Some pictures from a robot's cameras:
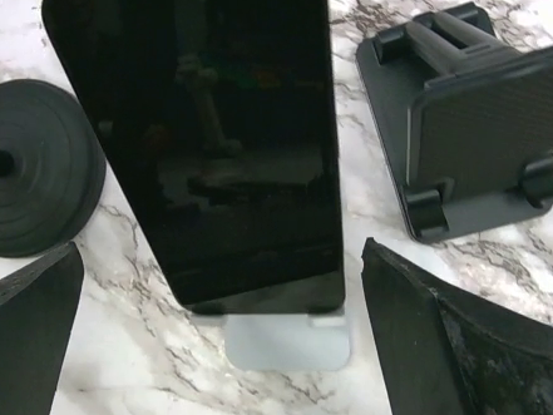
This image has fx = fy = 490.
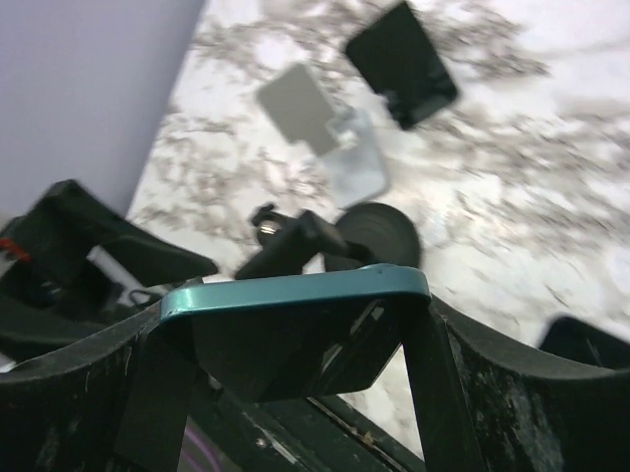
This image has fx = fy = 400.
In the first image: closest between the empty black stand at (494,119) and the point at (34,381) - the point at (34,381)
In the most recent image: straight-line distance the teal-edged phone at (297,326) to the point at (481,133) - 344 millimetres
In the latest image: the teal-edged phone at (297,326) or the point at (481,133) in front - the teal-edged phone at (297,326)
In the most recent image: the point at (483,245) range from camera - 366 millimetres
